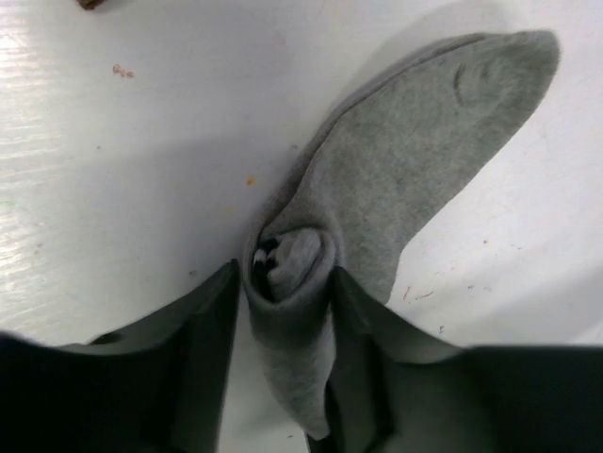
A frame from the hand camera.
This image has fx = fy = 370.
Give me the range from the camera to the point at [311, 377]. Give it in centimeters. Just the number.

15.1

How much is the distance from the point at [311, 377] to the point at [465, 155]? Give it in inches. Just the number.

4.9

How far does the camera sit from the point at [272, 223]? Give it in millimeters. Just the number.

150

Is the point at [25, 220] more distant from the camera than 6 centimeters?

Yes.

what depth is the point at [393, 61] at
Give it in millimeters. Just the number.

152

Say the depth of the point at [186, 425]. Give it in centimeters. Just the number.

7.6

